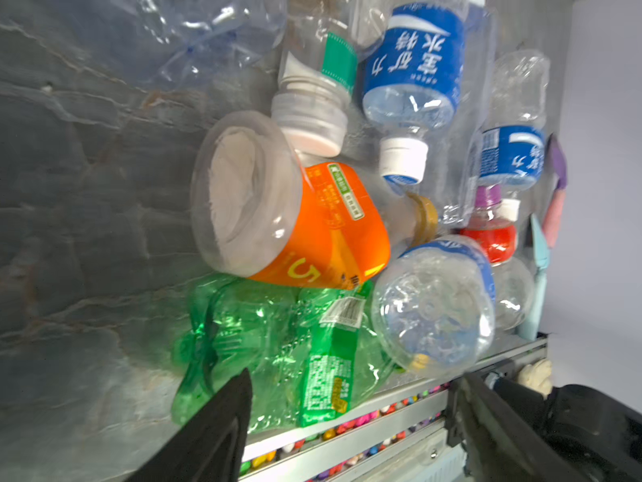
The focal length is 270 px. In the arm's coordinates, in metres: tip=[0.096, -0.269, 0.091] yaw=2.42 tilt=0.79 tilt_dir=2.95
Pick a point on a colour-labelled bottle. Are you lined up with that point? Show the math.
Colour-labelled bottle: at (490, 228)
Where the gripper would land if lowered straight down: (279, 344)
Error right in the picture ≈ 0.223 m
Error up in the picture ≈ 0.042 m
Picture right, in the arm's axes = (cos(yaw), sin(yaw)) = (cos(2.42), sin(2.42)) = (-0.751, 0.661)
Picture up, in the arm's axes = (-sin(yaw), cos(yaw)) = (-0.661, -0.751)
Move = error right × picture right + error up × picture up = 0.223 × (-0.751, 0.661) + 0.042 × (-0.661, -0.751) = (-0.195, 0.116) m
New position = tip + move = (0.096, -0.269) + (-0.195, 0.116) = (-0.099, -0.153) m
Length of the move = √((-0.195)² + 0.116²) = 0.227 m
Lined up (within 0.02 m)? 0.227 ≥ 0.02, so no
